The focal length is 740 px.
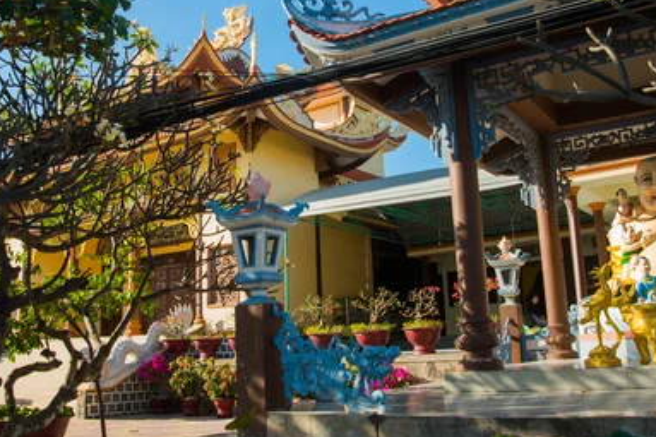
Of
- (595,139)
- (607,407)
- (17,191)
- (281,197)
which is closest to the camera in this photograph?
(17,191)

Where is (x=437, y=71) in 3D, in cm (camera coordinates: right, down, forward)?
(114, -153, 758)

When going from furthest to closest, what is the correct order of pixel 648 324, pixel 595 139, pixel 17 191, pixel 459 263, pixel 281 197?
pixel 281 197 > pixel 595 139 > pixel 459 263 > pixel 648 324 > pixel 17 191

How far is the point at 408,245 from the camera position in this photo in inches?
786

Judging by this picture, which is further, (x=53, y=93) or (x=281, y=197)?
(x=281, y=197)

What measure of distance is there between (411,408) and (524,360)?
6362 millimetres

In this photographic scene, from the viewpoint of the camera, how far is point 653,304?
19.6ft

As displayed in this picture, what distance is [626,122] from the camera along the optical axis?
9.38m

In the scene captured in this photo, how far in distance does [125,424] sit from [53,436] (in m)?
3.65

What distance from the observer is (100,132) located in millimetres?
4180

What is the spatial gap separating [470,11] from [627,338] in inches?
139

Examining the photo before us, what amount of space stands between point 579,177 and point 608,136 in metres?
5.16

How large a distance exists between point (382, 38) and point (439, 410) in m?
3.94

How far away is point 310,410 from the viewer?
5.73 meters

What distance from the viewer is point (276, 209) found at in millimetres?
5960

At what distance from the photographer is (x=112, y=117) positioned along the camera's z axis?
199 inches

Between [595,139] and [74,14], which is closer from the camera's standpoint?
[74,14]

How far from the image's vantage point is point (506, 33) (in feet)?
19.7

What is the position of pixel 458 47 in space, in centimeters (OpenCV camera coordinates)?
(114, -151, 641)

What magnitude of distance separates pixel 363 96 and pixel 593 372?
143 inches

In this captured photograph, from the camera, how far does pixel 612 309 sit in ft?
24.6

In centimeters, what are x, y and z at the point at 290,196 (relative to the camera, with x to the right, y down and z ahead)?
(-100, -60, 1940)

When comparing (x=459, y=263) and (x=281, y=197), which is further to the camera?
(x=281, y=197)
